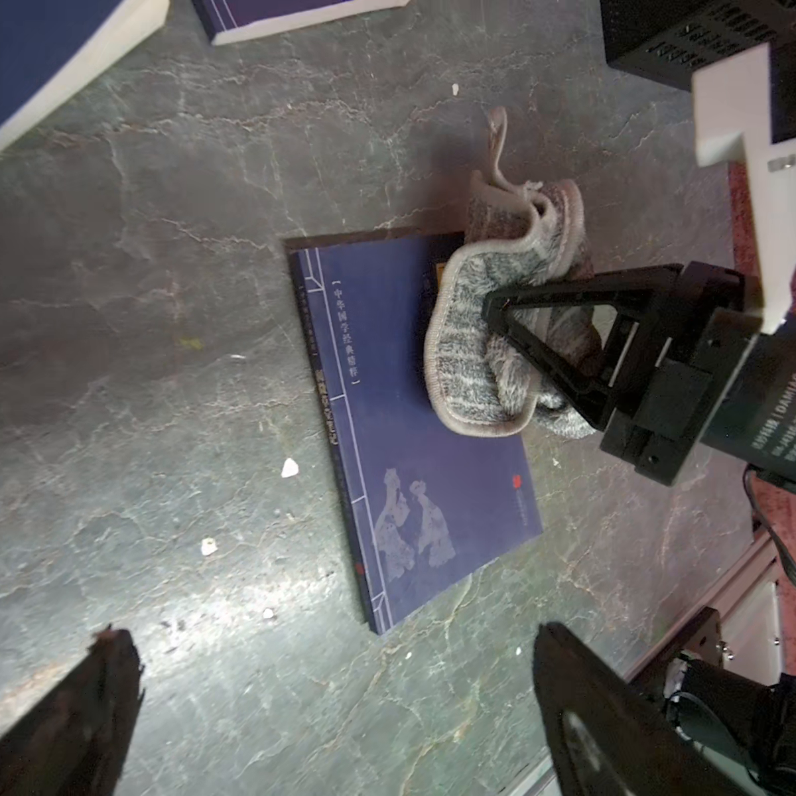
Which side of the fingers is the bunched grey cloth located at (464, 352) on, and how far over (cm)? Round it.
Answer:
7 cm to the right, more or less.
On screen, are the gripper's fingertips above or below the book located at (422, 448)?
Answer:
In the picture, the gripper's fingertips are below the book located at (422, 448).
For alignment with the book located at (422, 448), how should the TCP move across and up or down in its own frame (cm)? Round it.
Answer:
Shift 5 cm to the right and 5 cm down.
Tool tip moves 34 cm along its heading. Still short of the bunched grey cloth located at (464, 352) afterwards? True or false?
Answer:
false
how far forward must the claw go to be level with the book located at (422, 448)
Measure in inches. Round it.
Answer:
6 in along the approach axis.
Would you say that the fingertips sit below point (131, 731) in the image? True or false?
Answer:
False.
